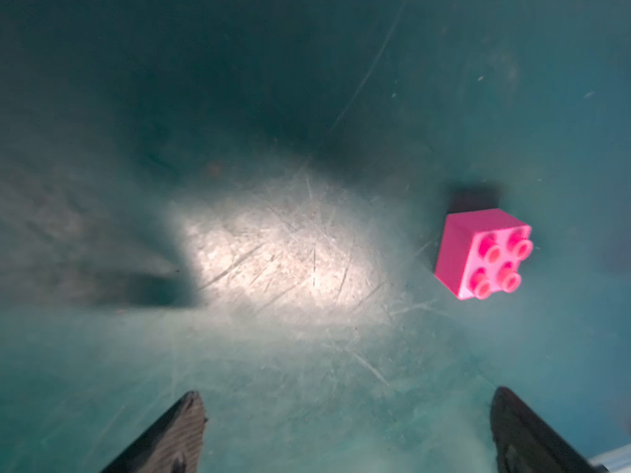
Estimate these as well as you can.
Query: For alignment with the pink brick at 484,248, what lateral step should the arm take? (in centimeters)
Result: Right by 5.7 cm
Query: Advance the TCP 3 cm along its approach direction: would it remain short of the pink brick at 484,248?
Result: Yep
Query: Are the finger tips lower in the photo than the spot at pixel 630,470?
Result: Nope
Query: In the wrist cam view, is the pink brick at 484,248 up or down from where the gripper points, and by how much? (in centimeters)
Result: Up by 1.4 cm
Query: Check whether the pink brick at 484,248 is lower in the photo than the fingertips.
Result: Nope
